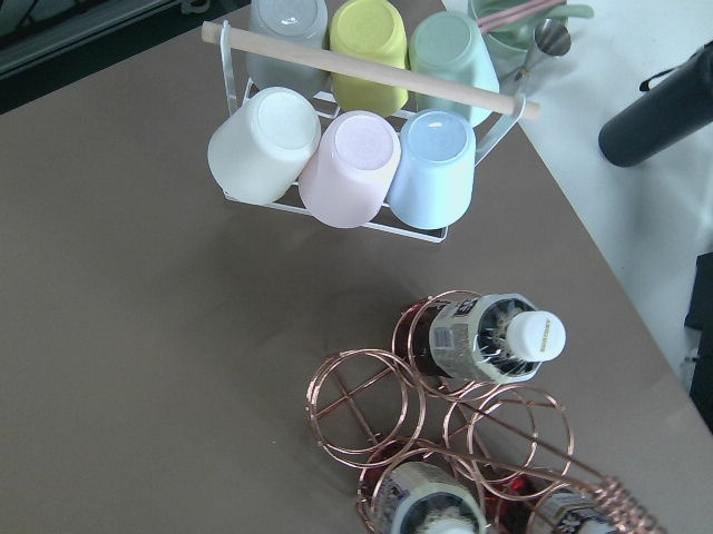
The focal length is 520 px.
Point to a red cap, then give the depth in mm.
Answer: I don't see any red cap in this image.
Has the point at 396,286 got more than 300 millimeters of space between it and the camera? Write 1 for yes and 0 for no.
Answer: 1
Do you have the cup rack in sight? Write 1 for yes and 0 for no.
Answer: 1
